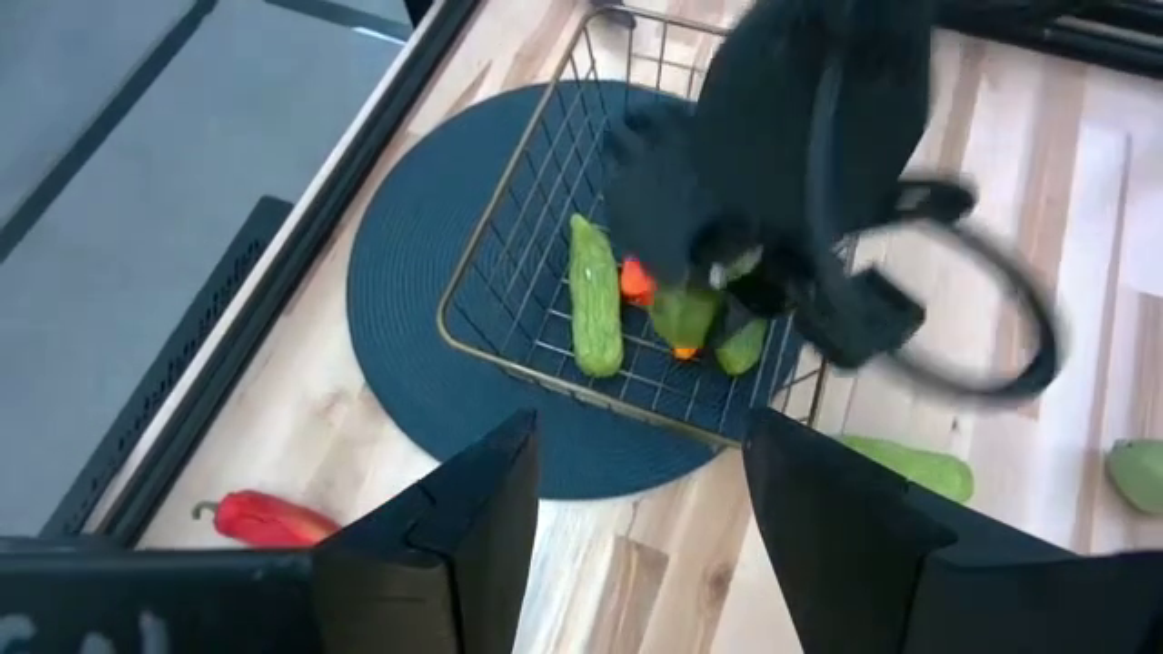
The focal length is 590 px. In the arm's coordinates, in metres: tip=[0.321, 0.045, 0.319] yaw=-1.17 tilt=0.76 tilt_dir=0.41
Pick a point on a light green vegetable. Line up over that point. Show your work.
Light green vegetable: at (591, 255)
Going straight down, the gripper lands at: (608, 550)
Offset right in the picture ≈ -0.011 m
Offset up in the picture ≈ 0.210 m
Picture right, in the arm's axes = (cos(yaw), sin(yaw)) = (cos(-1.17), sin(-1.17)) = (0.390, -0.921)
Picture up, in the arm's axes = (-sin(yaw), cos(yaw)) = (0.921, 0.390)
Move = offset right · picture right + offset up · picture up = -0.011 · (0.390, -0.921) + 0.210 · (0.921, 0.390) = (0.189, 0.092) m
Goal = tip + move = (0.321, 0.045) + (0.189, 0.092) = (0.510, 0.137) m
Length of the move = √(0.189² + 0.092²) = 0.210 m
Lined up before the move (within 0.02 m)? 0.210 ≥ 0.02, so no
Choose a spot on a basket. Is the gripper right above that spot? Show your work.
Basket: at (502, 318)
Going straight down, the gripper lands at: (608, 550)
Offset right in the picture ≈ -0.083 m
Offset up in the picture ≈ 0.175 m
Picture right, in the arm's axes = (cos(yaw), sin(yaw)) = (cos(-1.17), sin(-1.17)) = (0.390, -0.921)
Picture up, in the arm's axes = (-sin(yaw), cos(yaw)) = (0.921, 0.390)
Move = offset right · picture right + offset up · picture up = -0.083 · (0.390, -0.921) + 0.175 · (0.921, 0.390) = (0.129, 0.145) m
Goal = tip + move = (0.321, 0.045) + (0.129, 0.145) = (0.450, 0.190) m
Length of the move = √(0.129² + 0.145²) = 0.194 m
Lined up (within 0.02 m)? 0.194 ≥ 0.02, so no
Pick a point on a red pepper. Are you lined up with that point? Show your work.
Red pepper: at (260, 518)
Going straight down, the gripper lands at: (608, 550)
Offset right in the picture ≈ -0.235 m
Offset up in the picture ≈ 0.017 m
Picture right, in the arm's axes = (cos(yaw), sin(yaw)) = (cos(-1.17), sin(-1.17)) = (0.390, -0.921)
Picture up, in the arm's axes = (-sin(yaw), cos(yaw)) = (0.921, 0.390)
Move = offset right · picture right + offset up · picture up = -0.235 · (0.390, -0.921) + 0.017 · (0.921, 0.390) = (-0.076, 0.223) m
Goal = tip + move = (0.321, 0.045) + (-0.076, 0.223) = (0.245, 0.268) m
Length of the move = √((-0.076)² + 0.223²) = 0.236 m
Lined up (within 0.02 m)? 0.236 ≥ 0.02, so no
